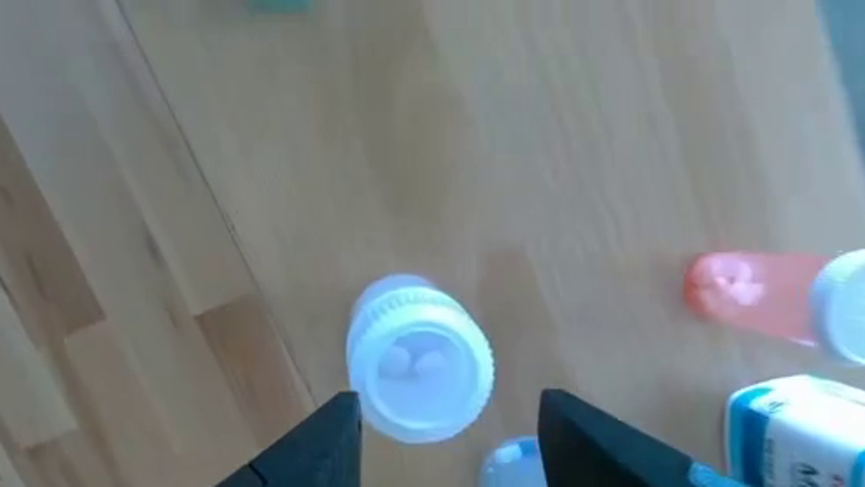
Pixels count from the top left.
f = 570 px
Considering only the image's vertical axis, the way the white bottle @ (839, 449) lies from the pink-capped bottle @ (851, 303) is down.
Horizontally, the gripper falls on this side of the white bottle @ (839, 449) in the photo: left
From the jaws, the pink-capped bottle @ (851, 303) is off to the right as seen in the photo.
